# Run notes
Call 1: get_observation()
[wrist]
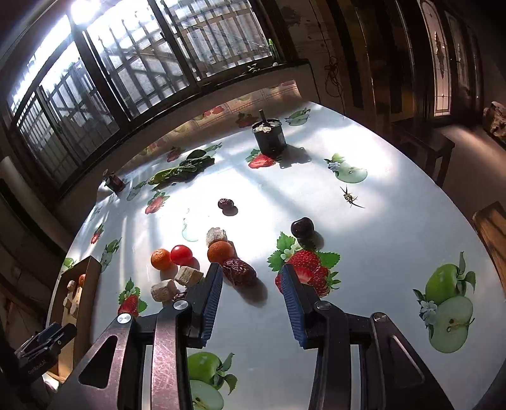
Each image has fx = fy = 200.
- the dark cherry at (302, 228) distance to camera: 21.2 cm
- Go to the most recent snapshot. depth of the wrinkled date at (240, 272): 19.6 cm
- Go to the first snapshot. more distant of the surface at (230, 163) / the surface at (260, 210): the surface at (230, 163)
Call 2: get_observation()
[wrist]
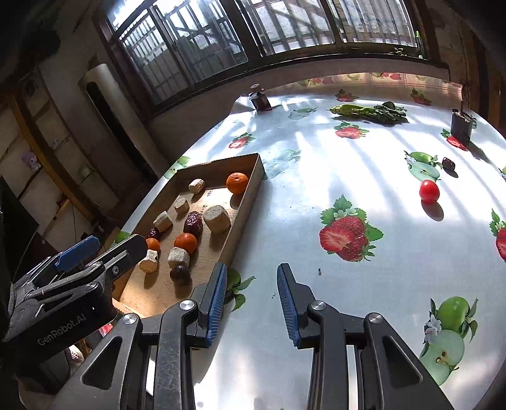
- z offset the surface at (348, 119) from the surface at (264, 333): 21.1 cm
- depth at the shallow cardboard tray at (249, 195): 27.1 cm
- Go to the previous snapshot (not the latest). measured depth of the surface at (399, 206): 18.8 cm
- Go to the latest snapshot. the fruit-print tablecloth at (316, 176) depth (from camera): 28.0 cm
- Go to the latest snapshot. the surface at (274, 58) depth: 102.6 cm
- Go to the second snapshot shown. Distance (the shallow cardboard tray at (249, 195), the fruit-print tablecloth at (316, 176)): 10.7 cm
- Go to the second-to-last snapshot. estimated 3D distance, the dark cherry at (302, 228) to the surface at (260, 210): 8.5 cm
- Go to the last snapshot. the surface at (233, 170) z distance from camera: 35.2 cm
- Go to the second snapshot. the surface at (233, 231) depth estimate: 22.5 cm
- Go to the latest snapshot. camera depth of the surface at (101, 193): 151.5 cm
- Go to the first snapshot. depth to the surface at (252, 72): 98.1 cm
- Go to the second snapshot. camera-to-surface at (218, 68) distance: 128.2 cm
